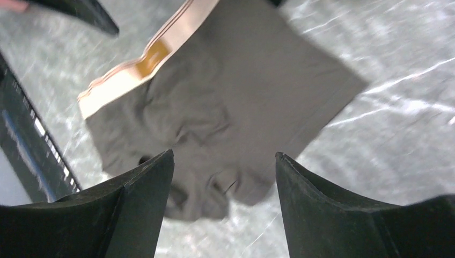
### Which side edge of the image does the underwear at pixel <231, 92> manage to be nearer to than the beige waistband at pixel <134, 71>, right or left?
Right.

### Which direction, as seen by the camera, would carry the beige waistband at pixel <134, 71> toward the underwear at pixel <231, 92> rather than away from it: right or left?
Right.

